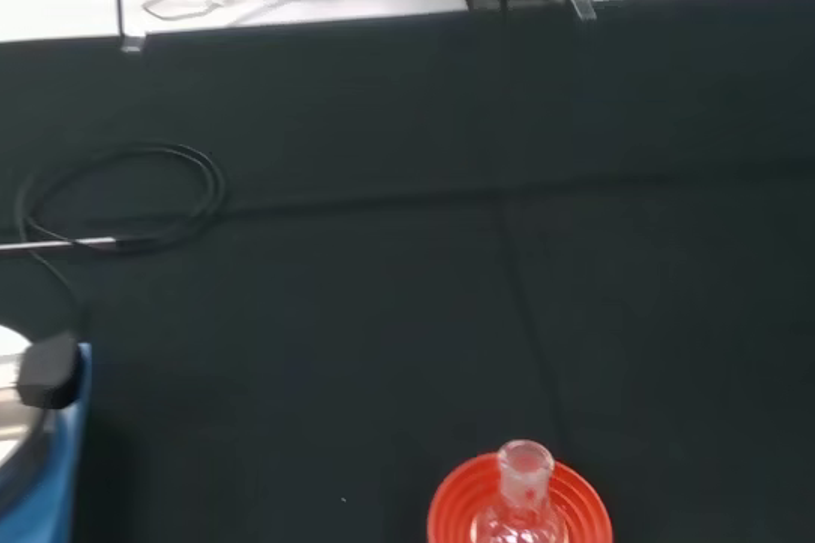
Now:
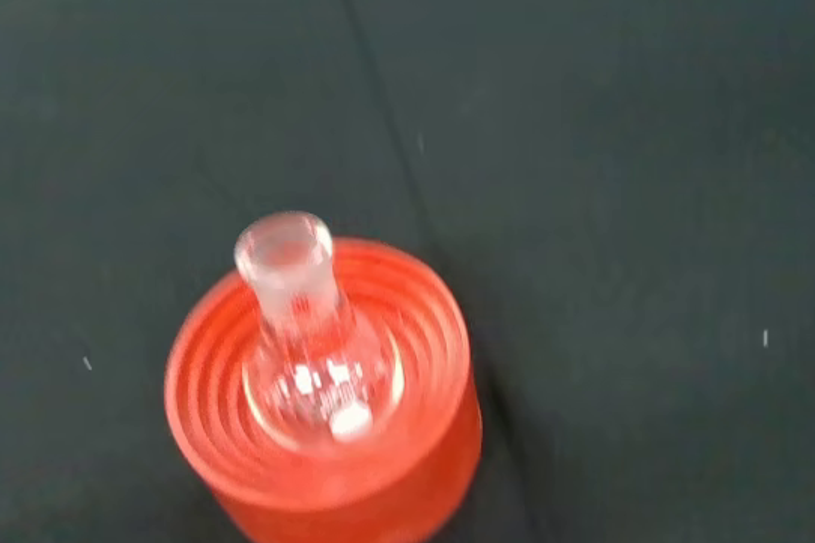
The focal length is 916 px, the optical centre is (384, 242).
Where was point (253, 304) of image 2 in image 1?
[478, 483]
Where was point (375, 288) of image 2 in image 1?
[551, 488]
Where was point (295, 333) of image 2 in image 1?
[520, 509]
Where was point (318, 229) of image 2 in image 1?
[546, 453]
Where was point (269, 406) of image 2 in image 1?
out of view
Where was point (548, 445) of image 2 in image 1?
out of view
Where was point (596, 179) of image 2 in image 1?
[681, 438]
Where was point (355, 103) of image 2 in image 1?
[519, 350]
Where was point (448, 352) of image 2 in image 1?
[598, 538]
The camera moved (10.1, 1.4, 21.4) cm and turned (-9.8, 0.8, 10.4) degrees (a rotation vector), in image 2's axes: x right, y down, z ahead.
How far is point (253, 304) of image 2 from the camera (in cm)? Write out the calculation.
Same point in image 1: (478, 483)
Lens distortion: small
With the camera's turn undone = (478, 483) rotated by (9.8, -0.8, -10.4) degrees = (489, 303)
Shift in x = 489 - 253 = 236 px
Pixels from centre = 489 - 384 = 105 px
Depth = (focal length * move right - pixels from centre * move ahead) / shift = (916 * 10.1 - 105 * 21.4) / 236 = (9251.6 - 2247) / 236 = 7004.6 / 236 = 29.7 cm
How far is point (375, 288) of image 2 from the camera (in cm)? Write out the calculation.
Same point in image 1: (551, 488)
Lens distortion: small
With the camera's turn undone = (551, 488) rotated by (9.8, -0.8, -10.4) degrees = (560, 295)
Shift in x = 560 - 375 = 185 px
Pixels from centre = 560 - 384 = 176 px
Depth = (focal length * move right - pixels from centre * move ahead) / shift = (916 * 10.1 - 176 * 21.4) / 185 = (9251.6 - 3766.4) / 185 = 5485.2 / 185 = 29.6 cm
